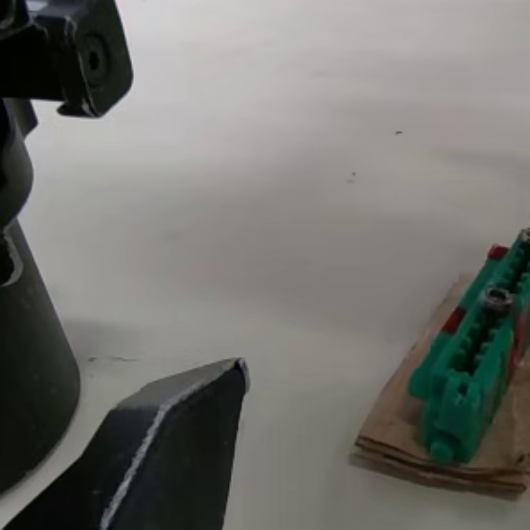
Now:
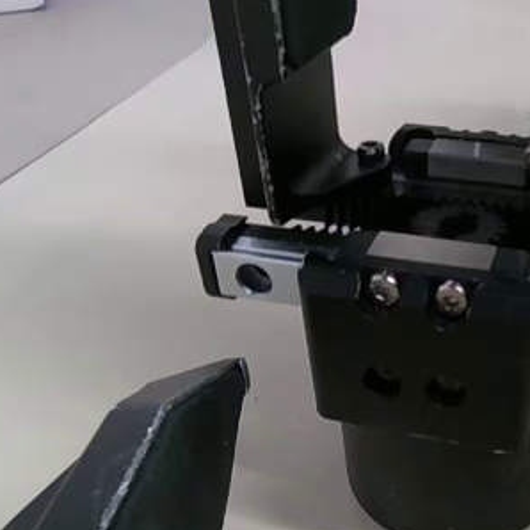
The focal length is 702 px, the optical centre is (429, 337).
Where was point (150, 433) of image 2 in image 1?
on the gripper
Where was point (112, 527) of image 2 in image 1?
on the gripper
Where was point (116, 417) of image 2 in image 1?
on the gripper
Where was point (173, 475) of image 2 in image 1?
on the gripper
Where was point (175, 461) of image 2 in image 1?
on the gripper
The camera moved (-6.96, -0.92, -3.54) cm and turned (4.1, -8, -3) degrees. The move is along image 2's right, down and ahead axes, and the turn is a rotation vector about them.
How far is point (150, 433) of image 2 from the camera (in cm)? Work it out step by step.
Same point in image 1: it moves with the camera, so can't triangulate
Depth by eye ≈ 7.3 cm
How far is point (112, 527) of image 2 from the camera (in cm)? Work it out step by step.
Same point in image 1: it moves with the camera, so can't triangulate
Depth by eye ≈ 6.2 cm
